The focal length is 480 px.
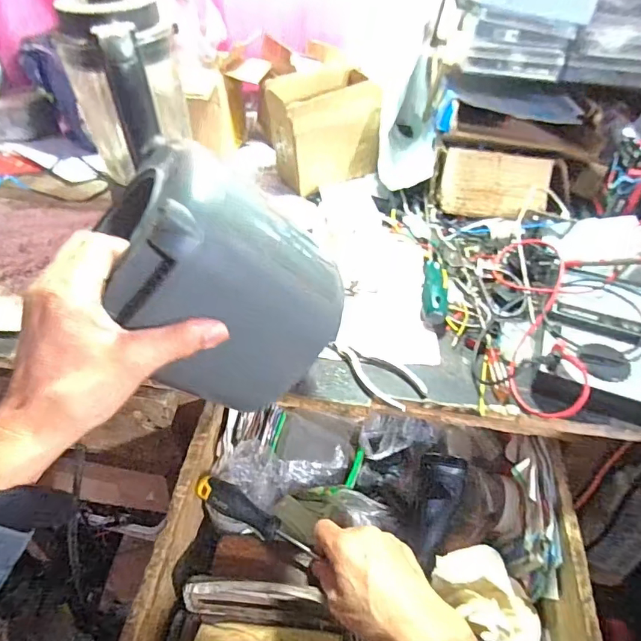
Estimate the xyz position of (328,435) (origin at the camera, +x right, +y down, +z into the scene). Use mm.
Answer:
(10, 138, 572)

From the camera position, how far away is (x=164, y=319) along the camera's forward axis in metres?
0.308

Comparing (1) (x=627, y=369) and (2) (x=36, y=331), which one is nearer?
(2) (x=36, y=331)

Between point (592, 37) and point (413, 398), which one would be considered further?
point (592, 37)

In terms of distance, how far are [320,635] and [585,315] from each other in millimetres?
410

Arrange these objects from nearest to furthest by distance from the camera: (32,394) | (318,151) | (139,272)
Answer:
(32,394), (139,272), (318,151)

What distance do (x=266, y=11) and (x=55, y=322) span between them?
2.543ft

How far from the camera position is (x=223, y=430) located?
56.3 cm

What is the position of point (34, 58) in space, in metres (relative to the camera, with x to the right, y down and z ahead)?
(-0.451, -0.414, 0.755)

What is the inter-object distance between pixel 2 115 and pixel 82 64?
472 millimetres

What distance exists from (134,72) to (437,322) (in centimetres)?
39.5

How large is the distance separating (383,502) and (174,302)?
359mm

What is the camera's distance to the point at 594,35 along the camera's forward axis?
54.1 cm

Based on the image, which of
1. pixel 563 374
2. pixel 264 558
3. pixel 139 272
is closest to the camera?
pixel 139 272

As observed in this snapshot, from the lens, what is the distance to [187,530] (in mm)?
493

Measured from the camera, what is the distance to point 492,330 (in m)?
0.525

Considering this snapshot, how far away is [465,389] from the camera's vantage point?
464 mm

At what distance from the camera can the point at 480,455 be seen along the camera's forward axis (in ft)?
1.865

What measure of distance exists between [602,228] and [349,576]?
0.506m

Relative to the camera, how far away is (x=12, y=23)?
82.7cm

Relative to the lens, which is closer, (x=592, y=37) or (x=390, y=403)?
(x=390, y=403)

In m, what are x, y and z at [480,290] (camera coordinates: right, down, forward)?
(0.188, -0.036, 0.562)

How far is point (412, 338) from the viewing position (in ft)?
1.697
